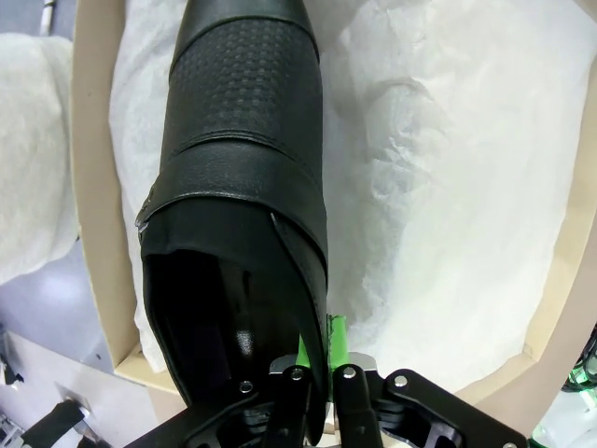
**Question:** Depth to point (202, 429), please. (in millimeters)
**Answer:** 82 millimeters

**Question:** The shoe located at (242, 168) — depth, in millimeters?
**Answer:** 101 millimeters

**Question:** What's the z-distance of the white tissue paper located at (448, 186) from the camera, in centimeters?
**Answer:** 17.2 centimeters

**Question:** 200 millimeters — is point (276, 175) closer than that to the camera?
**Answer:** yes

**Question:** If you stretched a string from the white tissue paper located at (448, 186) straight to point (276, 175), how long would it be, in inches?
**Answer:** 4.4 inches

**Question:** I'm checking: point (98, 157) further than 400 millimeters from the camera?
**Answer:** no

